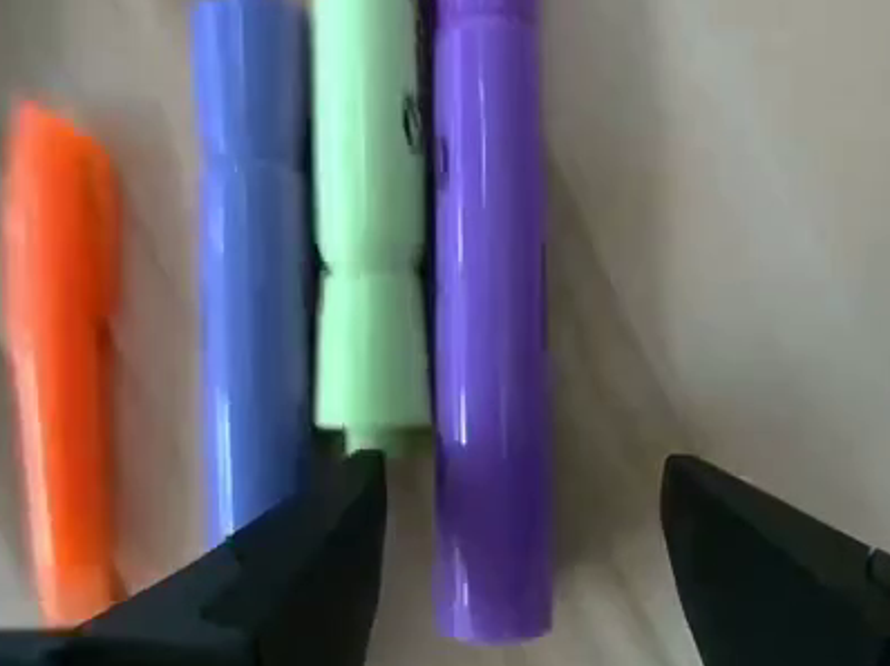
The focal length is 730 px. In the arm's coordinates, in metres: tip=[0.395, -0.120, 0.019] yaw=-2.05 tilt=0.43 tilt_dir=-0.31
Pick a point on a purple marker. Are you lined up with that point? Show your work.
Purple marker: pixel (486, 293)
Where the gripper would land: (539, 492)
Error right in the picture ~ -0.008 m
Error up in the picture ~ 0.030 m
Picture right, in the arm's axes = (cos(yaw), sin(yaw)) = (cos(-2.05), sin(-2.05)) = (-0.461, -0.887)
Picture up, in the arm's axes = (-sin(yaw), cos(yaw)) = (0.887, -0.461)
Move = error right * picture right + error up * picture up = -0.008 * (-0.461, -0.887) + 0.030 * (0.887, -0.461) = (0.030, -0.007) m
Goal = tip + move = (0.395, -0.120) + (0.030, -0.007) = (0.425, -0.127) m
Length of the move = sqrt(0.030**2 + (-0.007)**2) = 0.031 m
Lined up (within 0.02 m)? 0.031 >= 0.02, so no
